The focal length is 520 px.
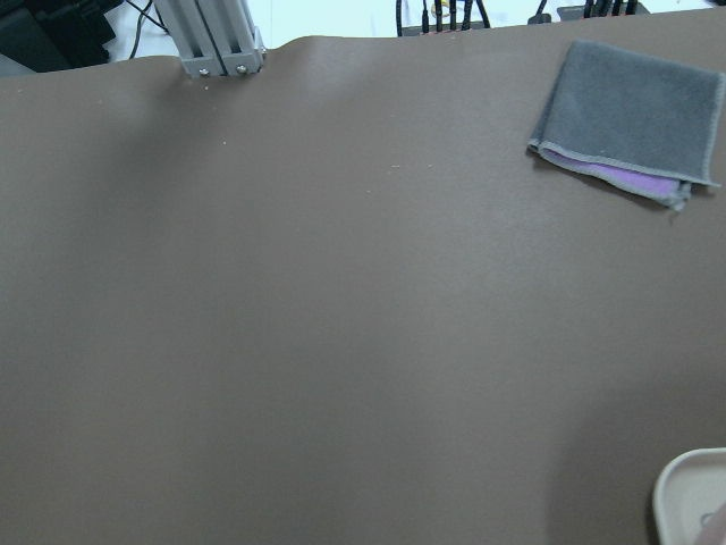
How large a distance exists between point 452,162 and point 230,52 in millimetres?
209

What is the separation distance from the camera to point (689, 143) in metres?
0.400

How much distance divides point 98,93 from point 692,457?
536mm

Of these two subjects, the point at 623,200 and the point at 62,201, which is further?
the point at 62,201

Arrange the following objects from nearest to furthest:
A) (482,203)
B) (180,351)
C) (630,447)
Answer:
(630,447), (180,351), (482,203)

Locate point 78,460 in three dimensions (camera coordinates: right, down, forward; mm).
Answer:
(-191, 127, 350)

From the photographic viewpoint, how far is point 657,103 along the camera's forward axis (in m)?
0.413

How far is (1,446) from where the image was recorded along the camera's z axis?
0.357 metres

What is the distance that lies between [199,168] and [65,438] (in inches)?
8.77

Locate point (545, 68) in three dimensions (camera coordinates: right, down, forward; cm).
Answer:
(15.4, -17.2, 44.6)

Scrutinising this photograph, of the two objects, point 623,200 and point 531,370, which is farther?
point 623,200

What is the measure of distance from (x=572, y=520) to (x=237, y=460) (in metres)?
0.212

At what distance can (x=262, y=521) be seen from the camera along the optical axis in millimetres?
328

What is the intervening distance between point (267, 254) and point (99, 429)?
0.166 m

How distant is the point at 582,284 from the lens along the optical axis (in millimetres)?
373

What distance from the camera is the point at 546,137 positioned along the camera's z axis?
40.3cm

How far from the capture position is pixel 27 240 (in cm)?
41.7

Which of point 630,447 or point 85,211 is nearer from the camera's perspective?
point 630,447

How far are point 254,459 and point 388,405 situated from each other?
9.4cm

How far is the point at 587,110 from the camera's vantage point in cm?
41.6

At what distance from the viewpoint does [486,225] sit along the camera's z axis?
395mm

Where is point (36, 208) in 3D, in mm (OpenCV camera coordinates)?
(-268, -51, 429)

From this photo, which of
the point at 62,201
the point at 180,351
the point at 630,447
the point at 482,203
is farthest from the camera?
the point at 62,201
